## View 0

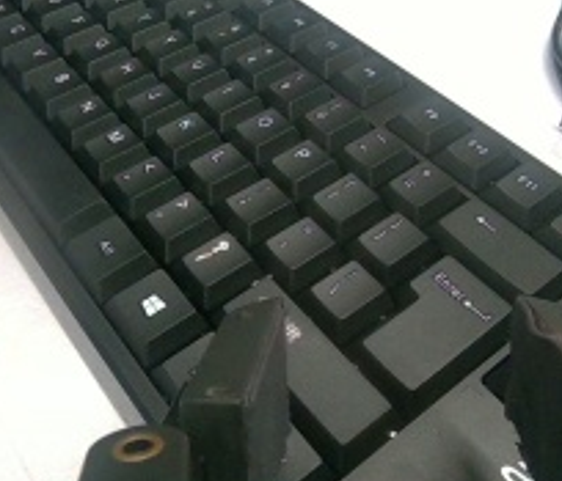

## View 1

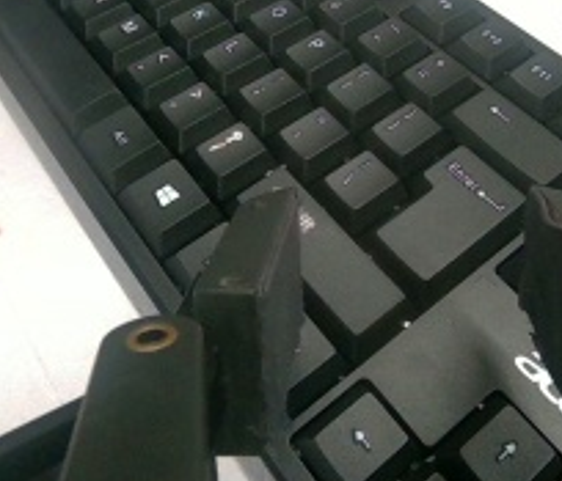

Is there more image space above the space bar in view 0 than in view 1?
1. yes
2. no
1
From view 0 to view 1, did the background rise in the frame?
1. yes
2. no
1
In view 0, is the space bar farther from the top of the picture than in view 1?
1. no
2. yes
2
